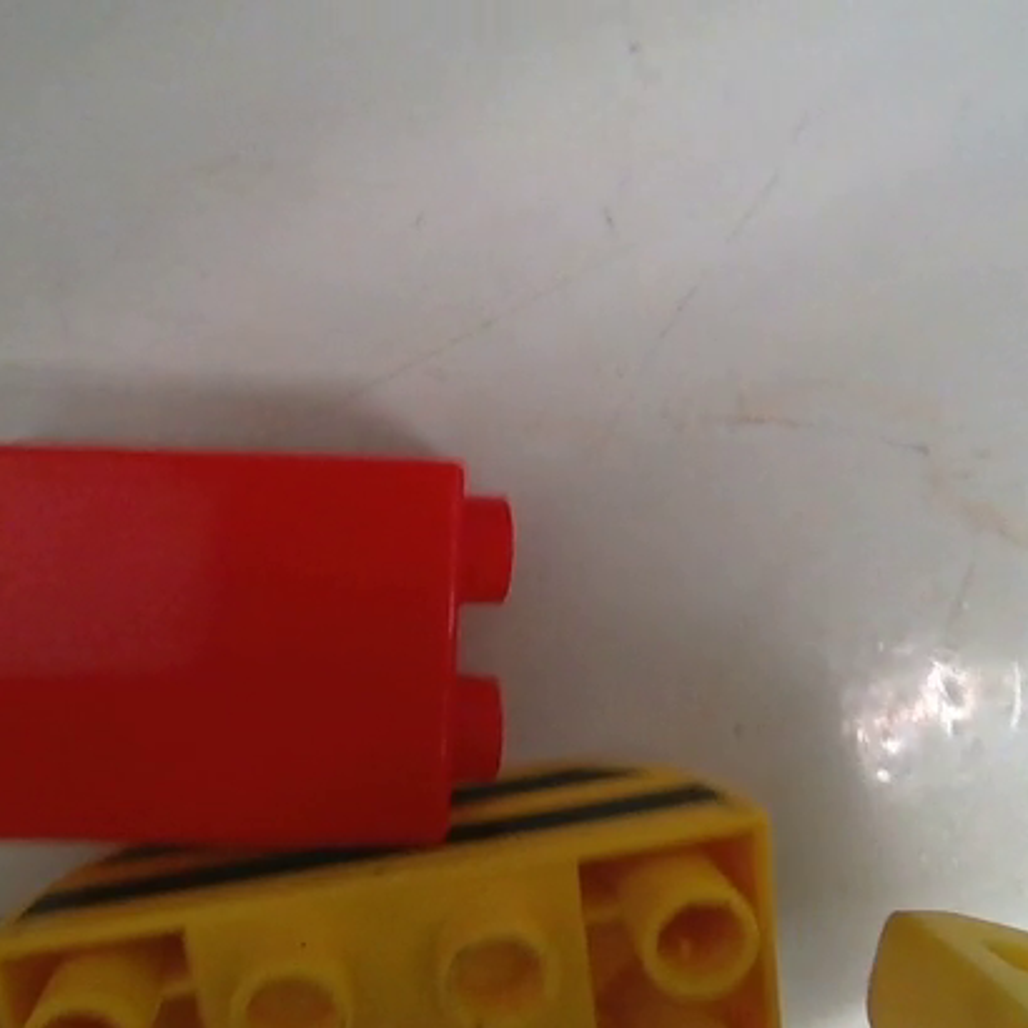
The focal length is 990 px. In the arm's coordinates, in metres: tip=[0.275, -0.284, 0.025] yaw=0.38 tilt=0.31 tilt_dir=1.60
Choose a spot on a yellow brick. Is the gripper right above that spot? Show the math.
Yellow brick: pixel (517, 1009)
Going straight down, the gripper lands at: (454, 967)
Error right in the image ≈ 0.003 m
Error up in the image ≈ 0.005 m (as if seen from straight overhead; perspective puts the point's pixel below the landing spot)
Image right, in the arm's axes = (cos(yaw), sin(yaw)) = (cos(0.38), sin(0.38)) = (0.929, 0.371)
Image up, in the arm's axes = (-sin(yaw), cos(yaw)) = (-0.371, 0.929)
Move = error right * image right + error up * image up = 0.003 * (0.929, 0.371) + 0.005 * (-0.371, 0.929) = (0.001, 0.006) m
New position = tip + move = (0.275, -0.284) + (0.001, 0.006) = (0.276, -0.278) m
Length of the move = sqrt(0.001^2 + 0.006^2) = 0.006 m
Lined up (within 0.02 m)? 0.006 < 0.02, so yes
